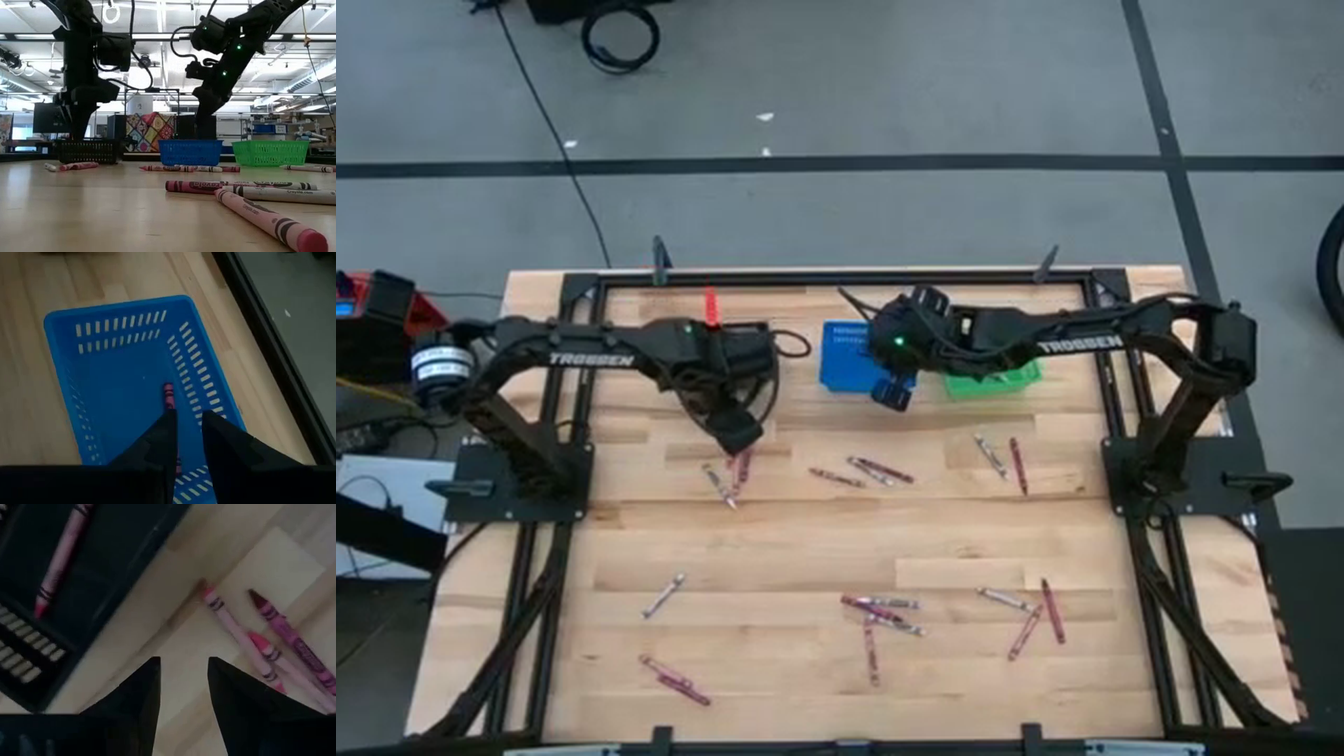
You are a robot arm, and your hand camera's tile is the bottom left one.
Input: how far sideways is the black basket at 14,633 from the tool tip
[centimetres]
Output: 11.0 centimetres to the left
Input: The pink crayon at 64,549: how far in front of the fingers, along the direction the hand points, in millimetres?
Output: 57 millimetres
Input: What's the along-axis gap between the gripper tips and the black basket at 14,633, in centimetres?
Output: 4.4 centimetres
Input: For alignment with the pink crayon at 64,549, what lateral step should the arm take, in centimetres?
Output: 7.4 centimetres to the left
